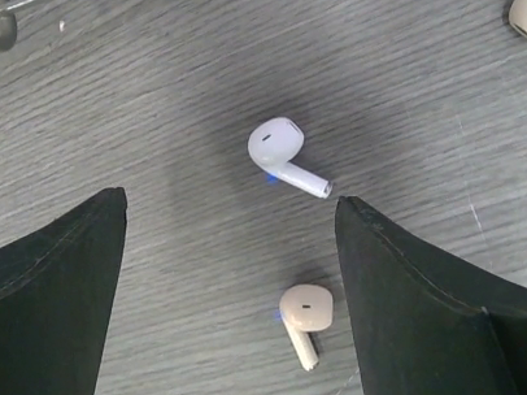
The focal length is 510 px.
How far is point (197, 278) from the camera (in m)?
0.188
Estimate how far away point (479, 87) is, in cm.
15.4
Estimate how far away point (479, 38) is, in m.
0.153
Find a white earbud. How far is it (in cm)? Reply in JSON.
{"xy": [278, 139], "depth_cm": 16.1}
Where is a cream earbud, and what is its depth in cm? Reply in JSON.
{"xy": [306, 304], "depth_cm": 16.5}
